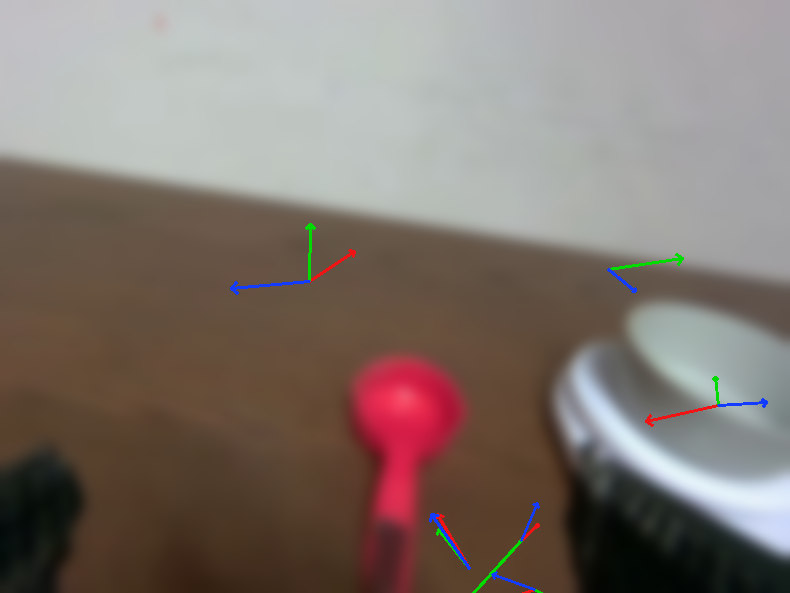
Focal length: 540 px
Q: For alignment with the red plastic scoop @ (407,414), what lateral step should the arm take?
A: Right 49 mm
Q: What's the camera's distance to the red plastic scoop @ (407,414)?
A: 332 mm
